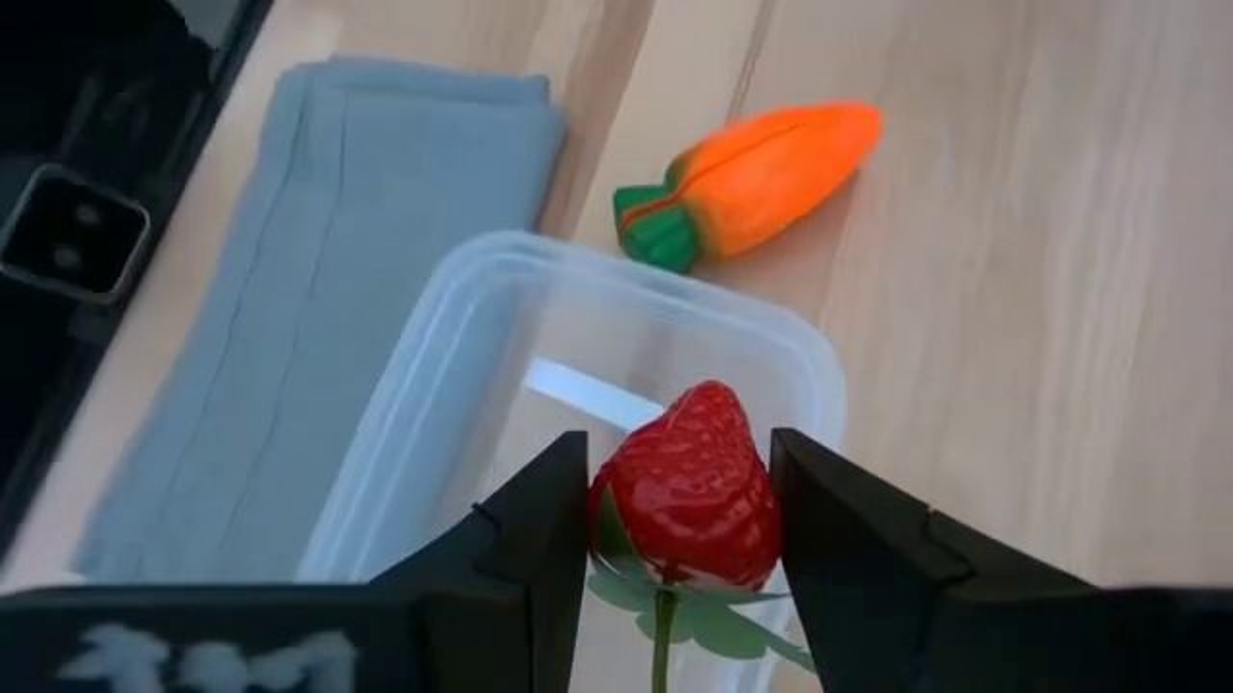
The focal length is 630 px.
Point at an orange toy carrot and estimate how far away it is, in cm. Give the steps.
Pixel: (746, 181)
Edge pixels: (626, 253), (874, 108)
Span in the image = √((874 − 626)² + (253 − 108)²) = 287 px
Actual span ≈ 8.8 cm
Distance = focal length × actual span / span in the image = 630 × 8.8 / 287 = 19.3 cm
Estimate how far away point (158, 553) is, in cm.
20.2
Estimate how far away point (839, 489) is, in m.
0.080
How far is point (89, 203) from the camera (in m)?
0.246
